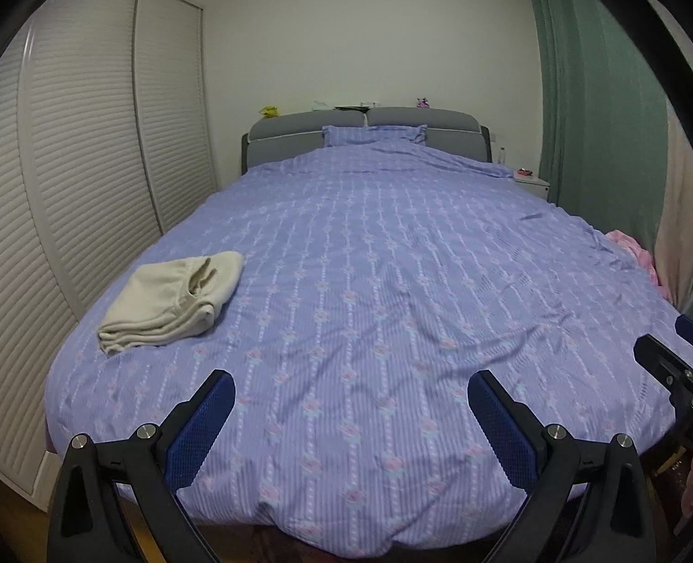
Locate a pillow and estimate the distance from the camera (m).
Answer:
(374, 134), 1.745 m

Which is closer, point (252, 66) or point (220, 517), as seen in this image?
point (220, 517)

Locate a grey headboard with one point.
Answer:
(308, 123)

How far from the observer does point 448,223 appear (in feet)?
2.428

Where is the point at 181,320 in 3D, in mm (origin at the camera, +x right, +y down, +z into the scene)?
(-287, 65, 428)

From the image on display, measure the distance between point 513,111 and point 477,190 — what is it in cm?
160.7

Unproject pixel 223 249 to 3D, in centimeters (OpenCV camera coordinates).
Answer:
(-32.4, -8.6, 69.4)

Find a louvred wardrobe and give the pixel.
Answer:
(79, 164)

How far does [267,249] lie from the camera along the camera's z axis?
668mm

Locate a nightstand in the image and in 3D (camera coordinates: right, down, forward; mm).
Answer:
[531, 182], at (1560, -856, 1917)

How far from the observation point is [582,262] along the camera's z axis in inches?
21.39

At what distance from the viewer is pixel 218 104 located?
198.1 cm

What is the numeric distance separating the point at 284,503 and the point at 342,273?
0.420m

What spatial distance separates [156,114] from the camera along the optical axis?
138.6cm

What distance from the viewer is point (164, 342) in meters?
0.414

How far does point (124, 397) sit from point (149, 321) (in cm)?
16.3

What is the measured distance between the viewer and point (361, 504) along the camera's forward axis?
0.765ft

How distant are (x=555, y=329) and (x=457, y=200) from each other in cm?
63.5

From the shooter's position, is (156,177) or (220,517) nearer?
(220,517)

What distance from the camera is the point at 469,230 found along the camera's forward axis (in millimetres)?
704

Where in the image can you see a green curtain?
(592, 96)

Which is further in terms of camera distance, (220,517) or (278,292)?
(278,292)

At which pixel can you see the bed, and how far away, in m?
[378,278], 0.533 m
